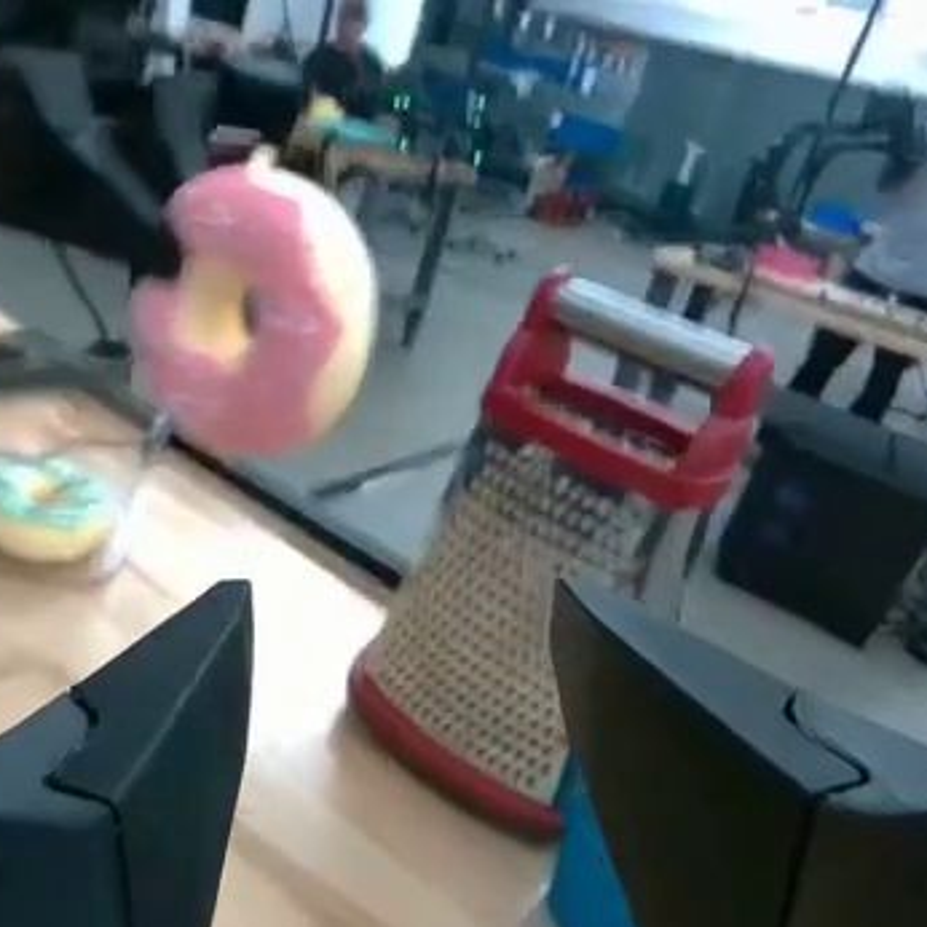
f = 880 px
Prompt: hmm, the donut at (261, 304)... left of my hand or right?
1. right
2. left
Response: 2. left

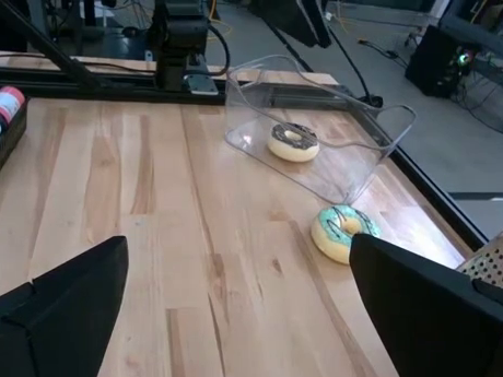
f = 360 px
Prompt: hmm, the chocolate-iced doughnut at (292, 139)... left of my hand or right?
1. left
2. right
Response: 2. right

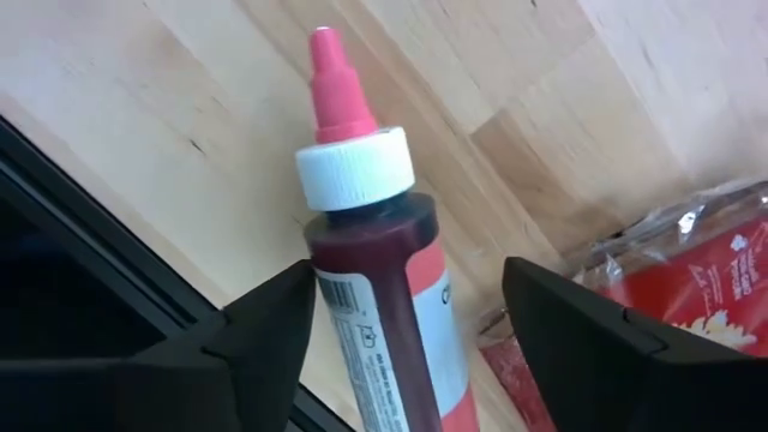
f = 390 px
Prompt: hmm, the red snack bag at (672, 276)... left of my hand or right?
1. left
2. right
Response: 2. right

